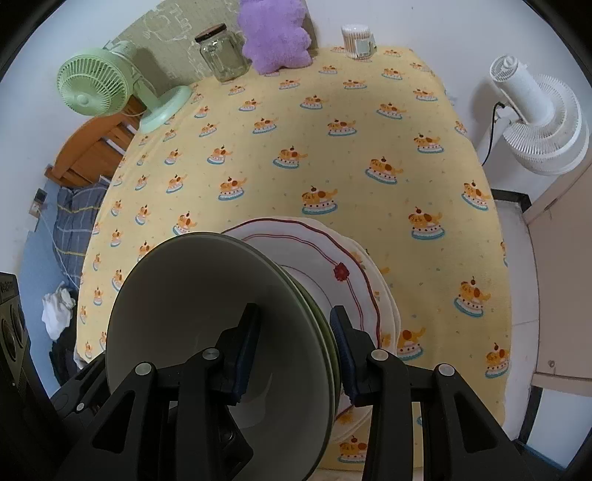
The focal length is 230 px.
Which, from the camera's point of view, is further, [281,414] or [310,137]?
[310,137]

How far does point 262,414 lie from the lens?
112 millimetres

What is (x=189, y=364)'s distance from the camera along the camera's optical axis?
0.07 metres

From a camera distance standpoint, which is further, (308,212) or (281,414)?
(308,212)

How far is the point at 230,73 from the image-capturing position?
38.1cm

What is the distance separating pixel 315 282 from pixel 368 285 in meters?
0.05

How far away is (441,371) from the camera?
0.06m

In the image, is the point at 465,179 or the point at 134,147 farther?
the point at 134,147

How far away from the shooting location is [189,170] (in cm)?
32.2

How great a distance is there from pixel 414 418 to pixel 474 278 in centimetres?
14.9

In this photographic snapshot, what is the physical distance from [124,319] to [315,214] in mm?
201

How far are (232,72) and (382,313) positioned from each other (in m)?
0.54

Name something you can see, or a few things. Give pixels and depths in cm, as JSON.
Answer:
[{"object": "plates", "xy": [352, 281], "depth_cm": 15.8}]

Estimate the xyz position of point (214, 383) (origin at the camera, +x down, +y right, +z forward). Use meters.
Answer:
(0.045, -0.028, 0.066)

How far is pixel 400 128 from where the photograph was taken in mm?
248

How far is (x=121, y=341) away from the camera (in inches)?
4.00

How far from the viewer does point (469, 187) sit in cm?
20.2

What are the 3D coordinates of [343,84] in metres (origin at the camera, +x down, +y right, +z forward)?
(-0.284, 0.083, 0.300)
